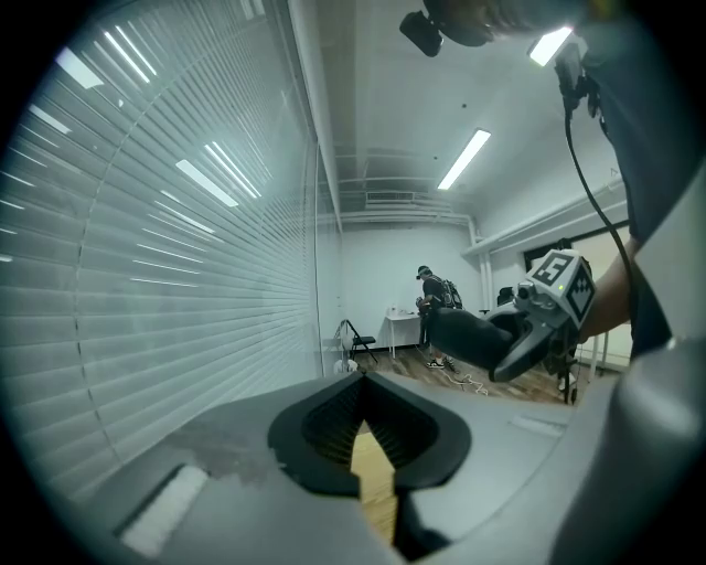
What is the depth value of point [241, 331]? Roughly 33.1 cm.
